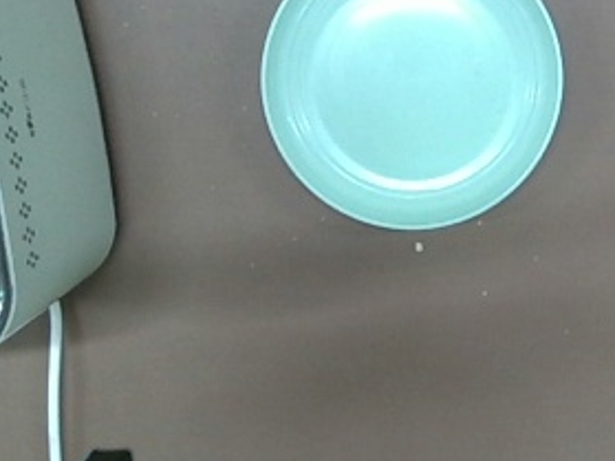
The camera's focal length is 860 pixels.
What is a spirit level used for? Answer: A spirit level is used to check whether a surface is perfectly horizontal or vertical.
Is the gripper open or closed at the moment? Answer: I can't tell, because the gripper's jaws aren't clearly visible in this photo.
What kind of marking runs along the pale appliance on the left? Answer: Small clusters of dark dots
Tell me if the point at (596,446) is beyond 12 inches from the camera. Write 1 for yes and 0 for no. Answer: 1
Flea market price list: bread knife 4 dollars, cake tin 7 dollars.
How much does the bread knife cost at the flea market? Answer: The bread knife costs 4 dollars.
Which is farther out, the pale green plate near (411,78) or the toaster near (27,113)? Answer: The pale green plate.
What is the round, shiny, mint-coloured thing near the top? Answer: It is a plate.
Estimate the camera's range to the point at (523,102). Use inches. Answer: 22.0 inches.
